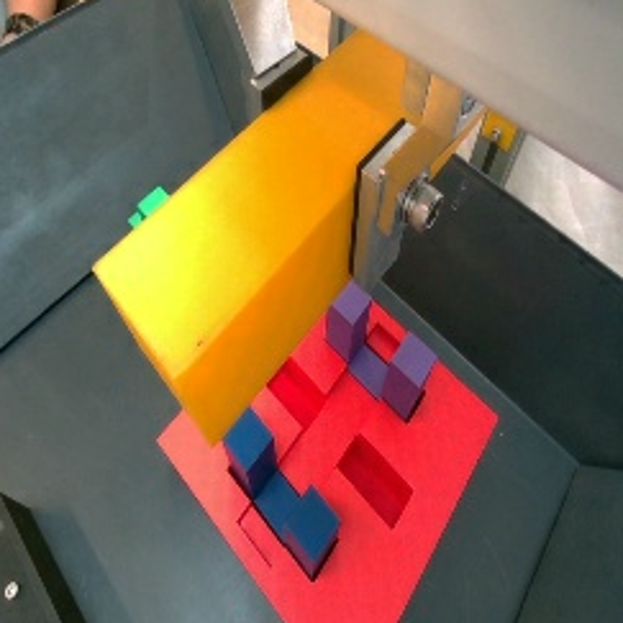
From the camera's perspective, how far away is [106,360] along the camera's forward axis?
1.498 feet

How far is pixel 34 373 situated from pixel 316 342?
0.32 m

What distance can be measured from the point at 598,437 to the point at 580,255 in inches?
5.91

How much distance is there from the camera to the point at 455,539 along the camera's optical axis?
0.39 meters

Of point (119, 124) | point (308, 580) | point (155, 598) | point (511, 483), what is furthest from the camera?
point (119, 124)

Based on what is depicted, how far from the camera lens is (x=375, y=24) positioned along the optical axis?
76 millimetres

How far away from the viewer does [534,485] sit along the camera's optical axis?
0.41 m

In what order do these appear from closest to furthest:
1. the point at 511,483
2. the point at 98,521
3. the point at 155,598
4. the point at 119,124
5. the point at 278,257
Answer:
1. the point at 278,257
2. the point at 155,598
3. the point at 98,521
4. the point at 511,483
5. the point at 119,124

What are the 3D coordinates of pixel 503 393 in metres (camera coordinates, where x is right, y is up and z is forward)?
(0.217, -0.070, 0.454)

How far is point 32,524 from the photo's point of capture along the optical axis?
0.37 metres

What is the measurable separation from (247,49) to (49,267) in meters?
0.46

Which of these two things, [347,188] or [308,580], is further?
[308,580]

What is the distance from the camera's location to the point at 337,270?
0.14 meters

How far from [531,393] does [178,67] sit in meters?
0.54

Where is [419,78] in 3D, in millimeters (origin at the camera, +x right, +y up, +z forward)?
(33, 54, 122)

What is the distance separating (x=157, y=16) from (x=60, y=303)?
0.31 meters

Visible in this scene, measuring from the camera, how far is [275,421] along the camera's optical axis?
37.8cm

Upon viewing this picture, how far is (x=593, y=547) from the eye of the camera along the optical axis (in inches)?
14.07

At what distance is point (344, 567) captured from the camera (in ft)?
1.08

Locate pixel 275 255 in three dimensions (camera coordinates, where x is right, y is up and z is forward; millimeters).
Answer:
(-10, 12, 111)

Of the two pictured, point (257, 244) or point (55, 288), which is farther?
point (55, 288)

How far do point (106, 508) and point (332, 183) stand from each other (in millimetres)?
384

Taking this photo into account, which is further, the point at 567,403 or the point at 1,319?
the point at 1,319
